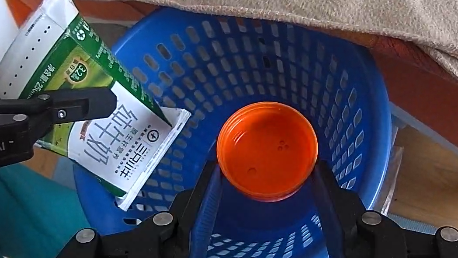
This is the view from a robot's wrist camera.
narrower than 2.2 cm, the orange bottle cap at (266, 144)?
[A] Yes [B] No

B

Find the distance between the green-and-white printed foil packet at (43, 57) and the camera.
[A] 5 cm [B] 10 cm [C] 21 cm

B

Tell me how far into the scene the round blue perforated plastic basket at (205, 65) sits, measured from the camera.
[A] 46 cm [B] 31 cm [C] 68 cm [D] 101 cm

B

